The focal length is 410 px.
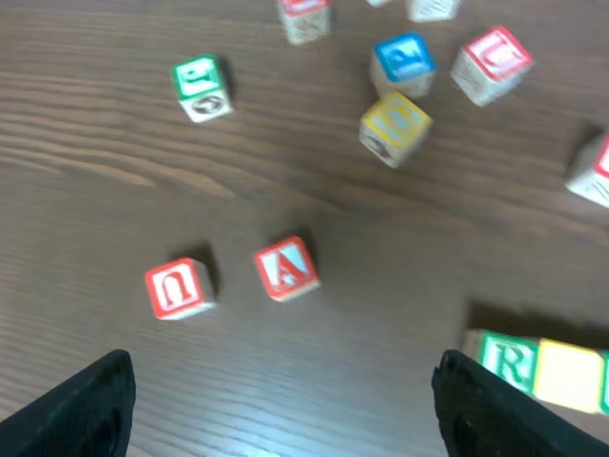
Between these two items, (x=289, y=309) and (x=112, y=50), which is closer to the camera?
(x=289, y=309)

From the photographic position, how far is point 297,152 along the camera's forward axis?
0.959ft

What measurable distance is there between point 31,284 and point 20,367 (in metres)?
0.06

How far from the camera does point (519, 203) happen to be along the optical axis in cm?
27.4

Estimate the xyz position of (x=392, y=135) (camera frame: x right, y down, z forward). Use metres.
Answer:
(0.054, -0.058, 0.258)

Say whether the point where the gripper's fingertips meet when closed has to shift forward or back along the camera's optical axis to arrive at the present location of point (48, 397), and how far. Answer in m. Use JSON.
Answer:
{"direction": "back", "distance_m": 0.027}

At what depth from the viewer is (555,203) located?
27.3 centimetres

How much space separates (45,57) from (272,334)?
0.29 m

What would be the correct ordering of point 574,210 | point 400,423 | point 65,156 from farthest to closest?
point 65,156
point 574,210
point 400,423

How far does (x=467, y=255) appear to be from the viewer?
10.60 inches

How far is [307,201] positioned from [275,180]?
27 millimetres

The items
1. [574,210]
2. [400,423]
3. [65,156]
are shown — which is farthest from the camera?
[65,156]

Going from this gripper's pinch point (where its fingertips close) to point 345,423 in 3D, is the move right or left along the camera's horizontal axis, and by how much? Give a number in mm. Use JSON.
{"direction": "right", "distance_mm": 31}

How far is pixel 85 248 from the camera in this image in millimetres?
288

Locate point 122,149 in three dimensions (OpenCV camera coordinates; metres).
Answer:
(-0.138, -0.060, 0.303)

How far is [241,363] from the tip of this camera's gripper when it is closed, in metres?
0.18

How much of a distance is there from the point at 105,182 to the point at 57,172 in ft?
0.14

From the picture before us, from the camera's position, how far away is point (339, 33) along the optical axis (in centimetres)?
31.2

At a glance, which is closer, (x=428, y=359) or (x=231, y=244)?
(x=428, y=359)

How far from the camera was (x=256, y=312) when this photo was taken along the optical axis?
0.885ft

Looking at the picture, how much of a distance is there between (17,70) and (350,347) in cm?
34.5

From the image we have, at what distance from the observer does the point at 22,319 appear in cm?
27.9

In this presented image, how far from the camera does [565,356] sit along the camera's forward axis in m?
0.22

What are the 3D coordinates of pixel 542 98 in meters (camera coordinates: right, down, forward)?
(0.162, -0.089, 0.289)

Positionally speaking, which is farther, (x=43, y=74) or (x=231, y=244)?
(x=43, y=74)

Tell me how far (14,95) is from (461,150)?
1.145 ft

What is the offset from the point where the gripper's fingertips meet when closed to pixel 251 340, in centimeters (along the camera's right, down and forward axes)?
(-2.8, 3.9, 17.1)
